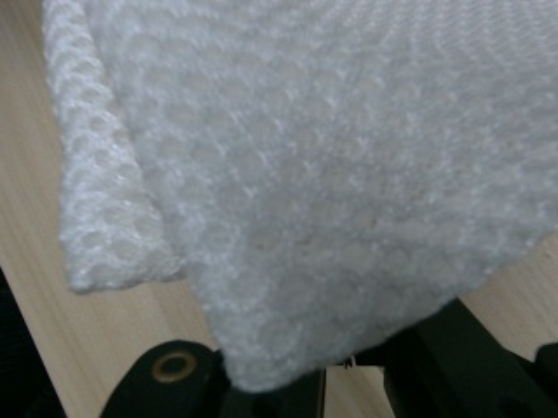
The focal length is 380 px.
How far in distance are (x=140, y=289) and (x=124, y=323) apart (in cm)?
1.2

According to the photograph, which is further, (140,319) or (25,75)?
(25,75)

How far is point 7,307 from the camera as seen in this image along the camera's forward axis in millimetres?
170

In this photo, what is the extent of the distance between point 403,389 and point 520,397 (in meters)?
0.023

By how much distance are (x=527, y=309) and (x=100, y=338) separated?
0.435ft

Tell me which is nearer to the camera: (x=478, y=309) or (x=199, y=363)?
(x=199, y=363)

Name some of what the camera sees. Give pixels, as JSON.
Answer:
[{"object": "cloth", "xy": [356, 157]}]

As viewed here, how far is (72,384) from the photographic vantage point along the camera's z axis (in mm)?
127

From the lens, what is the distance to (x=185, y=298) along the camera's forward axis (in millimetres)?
125

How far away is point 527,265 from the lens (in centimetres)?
10.5

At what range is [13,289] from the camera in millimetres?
138

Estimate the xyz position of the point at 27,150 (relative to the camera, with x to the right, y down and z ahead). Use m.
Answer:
(-0.094, -0.022, 0.148)

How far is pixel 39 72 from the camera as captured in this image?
153 millimetres

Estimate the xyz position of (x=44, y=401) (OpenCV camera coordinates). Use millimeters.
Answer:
(-101, 84, 171)

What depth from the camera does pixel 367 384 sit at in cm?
10.8

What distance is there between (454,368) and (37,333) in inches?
5.35

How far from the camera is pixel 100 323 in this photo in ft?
0.424

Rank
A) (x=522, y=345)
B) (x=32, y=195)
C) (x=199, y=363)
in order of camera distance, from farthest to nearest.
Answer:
(x=32, y=195), (x=522, y=345), (x=199, y=363)
